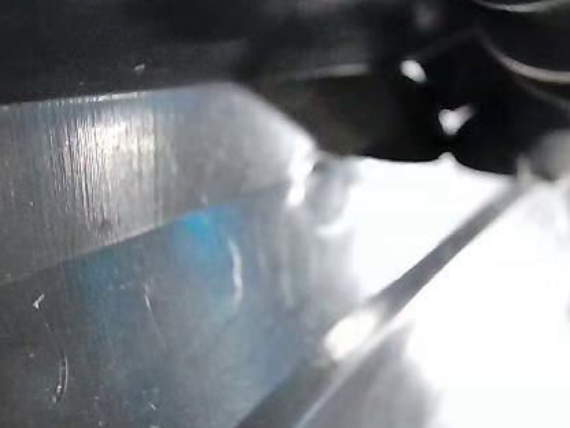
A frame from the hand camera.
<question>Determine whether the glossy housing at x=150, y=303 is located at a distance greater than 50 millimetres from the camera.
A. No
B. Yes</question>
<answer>B</answer>
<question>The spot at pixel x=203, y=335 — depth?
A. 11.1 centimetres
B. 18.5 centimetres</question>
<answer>A</answer>
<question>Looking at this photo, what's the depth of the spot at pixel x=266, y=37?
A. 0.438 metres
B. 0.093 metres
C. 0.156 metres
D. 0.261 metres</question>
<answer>B</answer>
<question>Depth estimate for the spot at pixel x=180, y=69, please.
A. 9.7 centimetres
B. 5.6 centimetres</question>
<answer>A</answer>
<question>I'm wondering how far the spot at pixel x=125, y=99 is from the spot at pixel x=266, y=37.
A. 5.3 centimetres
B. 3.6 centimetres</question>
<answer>B</answer>
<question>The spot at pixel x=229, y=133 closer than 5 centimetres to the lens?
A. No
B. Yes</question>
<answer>A</answer>
